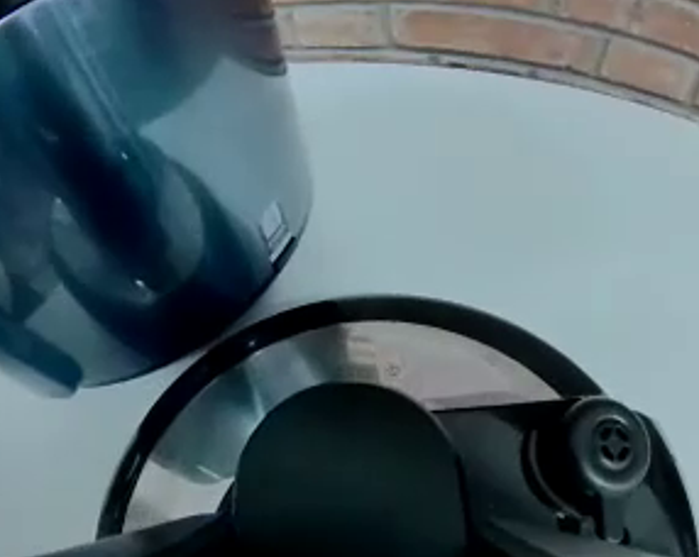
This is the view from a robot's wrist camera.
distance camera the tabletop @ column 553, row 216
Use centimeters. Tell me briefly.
The tabletop @ column 553, row 216 sits about 26.0 cm away.

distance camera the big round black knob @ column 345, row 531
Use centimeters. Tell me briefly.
The big round black knob @ column 345, row 531 sits about 8.0 cm away.

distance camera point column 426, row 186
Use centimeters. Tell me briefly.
Point column 426, row 186 sits about 29.1 cm away.

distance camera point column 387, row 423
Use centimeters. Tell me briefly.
Point column 387, row 423 sits about 9.5 cm away.

